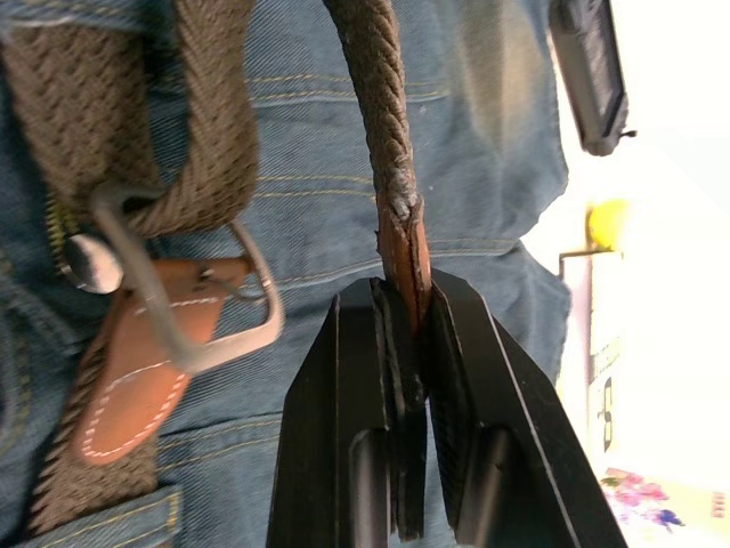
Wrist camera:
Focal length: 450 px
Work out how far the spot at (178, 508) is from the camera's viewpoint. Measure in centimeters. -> about 14.6 centimeters
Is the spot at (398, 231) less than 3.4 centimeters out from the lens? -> nope
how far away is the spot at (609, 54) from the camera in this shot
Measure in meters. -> about 0.554 meters
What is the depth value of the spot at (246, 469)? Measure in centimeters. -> about 17.2 centimeters
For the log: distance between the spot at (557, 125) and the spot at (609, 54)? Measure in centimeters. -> about 18.8 centimeters
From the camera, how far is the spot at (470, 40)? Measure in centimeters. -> about 31.1 centimeters
